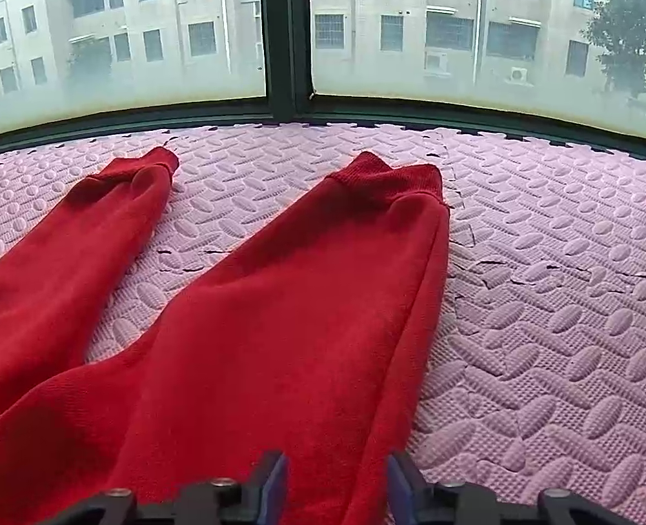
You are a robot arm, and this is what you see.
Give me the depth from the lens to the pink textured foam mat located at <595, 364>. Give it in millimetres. It's roughly 218 mm from the lens.
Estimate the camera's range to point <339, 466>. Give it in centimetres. I'd say 16.4 cm.
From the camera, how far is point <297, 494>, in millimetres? Approximately 156 mm.
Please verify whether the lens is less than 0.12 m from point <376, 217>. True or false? False.
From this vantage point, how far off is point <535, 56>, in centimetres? Looks like 51.7 cm.
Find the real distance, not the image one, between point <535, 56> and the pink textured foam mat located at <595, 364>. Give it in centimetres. That's roughly 44.9 cm.
